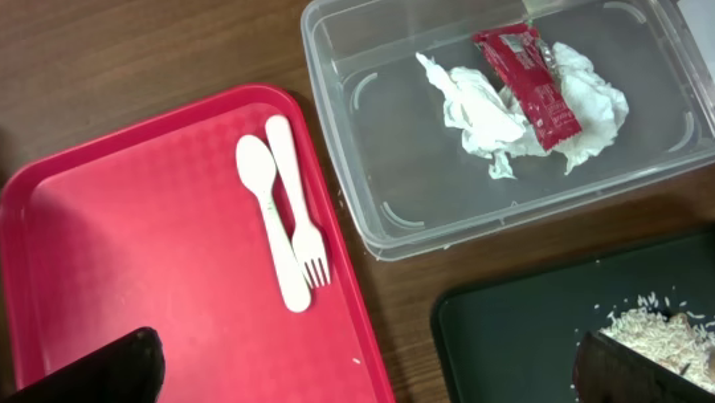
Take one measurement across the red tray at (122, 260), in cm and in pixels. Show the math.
Actual span ≈ 30.1 cm
Edges: (13, 358), (346, 251)
Span in the image = √((346 − 13)² + (358 − 251)²) = 350 px
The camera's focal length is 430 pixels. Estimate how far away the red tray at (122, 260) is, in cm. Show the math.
Distance = focal length × actual span / span in the image = 430 × 30.1 / 350 = 37.0 cm
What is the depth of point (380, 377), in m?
0.339
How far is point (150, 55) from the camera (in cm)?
42.9
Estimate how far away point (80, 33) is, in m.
0.442
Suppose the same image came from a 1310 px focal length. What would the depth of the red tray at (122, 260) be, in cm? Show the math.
Distance = focal length × actual span / span in the image = 1310 × 30.1 / 350 = 112.7 cm
